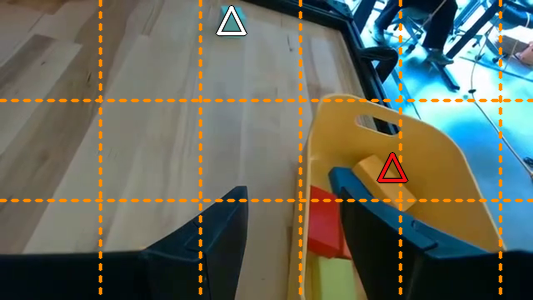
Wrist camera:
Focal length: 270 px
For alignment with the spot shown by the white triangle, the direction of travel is left.
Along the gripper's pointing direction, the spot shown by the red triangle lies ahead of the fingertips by 16.1 centimeters.
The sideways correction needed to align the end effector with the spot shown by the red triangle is 11.4 centimeters right.
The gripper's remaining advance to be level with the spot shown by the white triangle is 31.2 centimeters.
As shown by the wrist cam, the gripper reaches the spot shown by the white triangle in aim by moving up.
